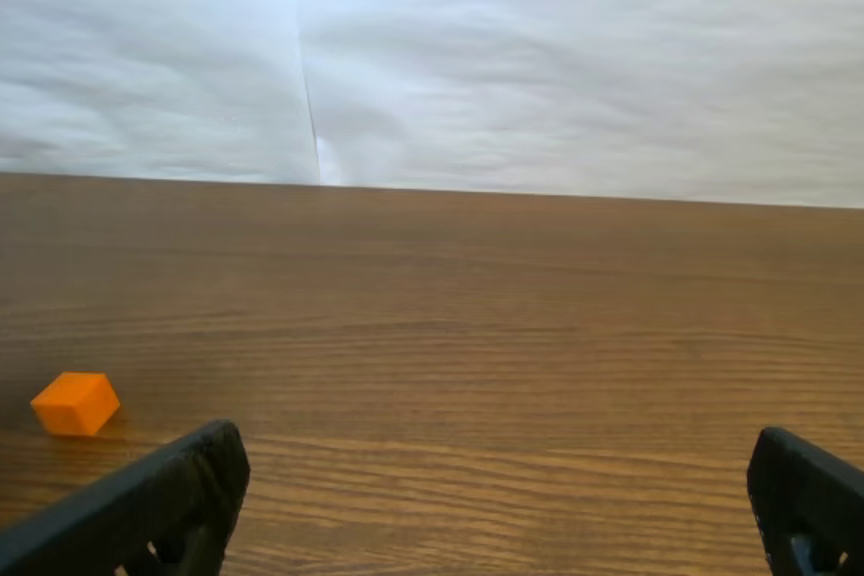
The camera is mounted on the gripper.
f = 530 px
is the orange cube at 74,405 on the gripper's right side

No.

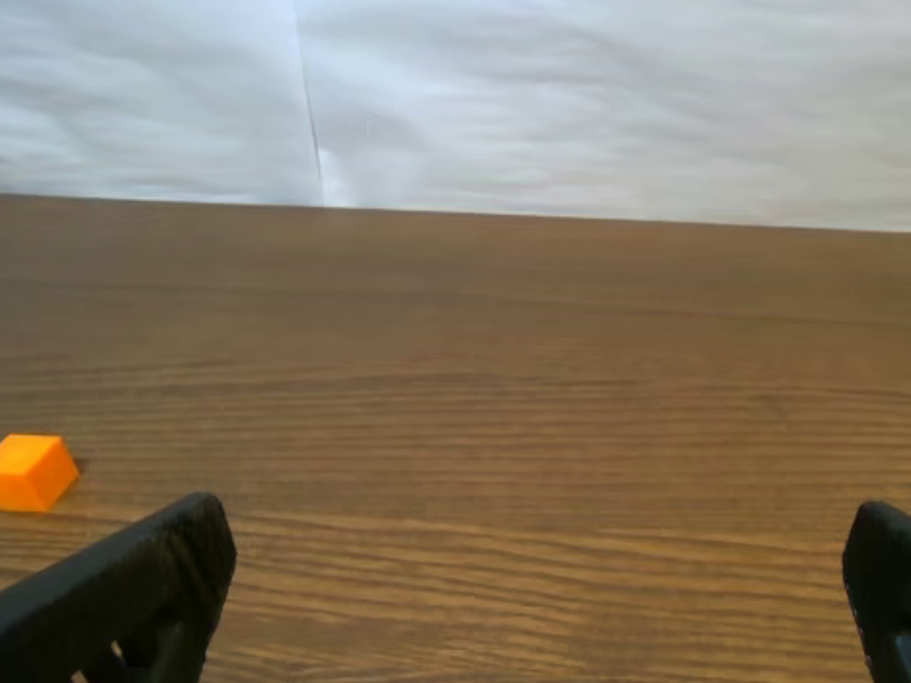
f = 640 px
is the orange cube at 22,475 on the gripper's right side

No.

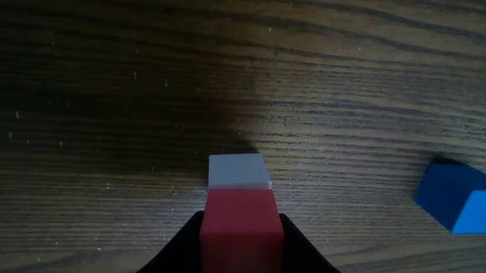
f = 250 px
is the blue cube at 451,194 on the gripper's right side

Yes.

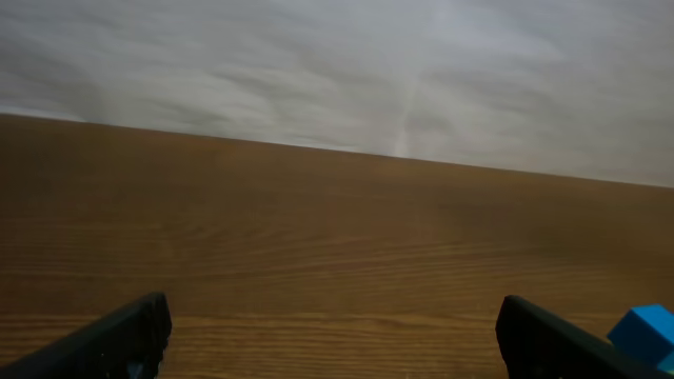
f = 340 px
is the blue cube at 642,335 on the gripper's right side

Yes.

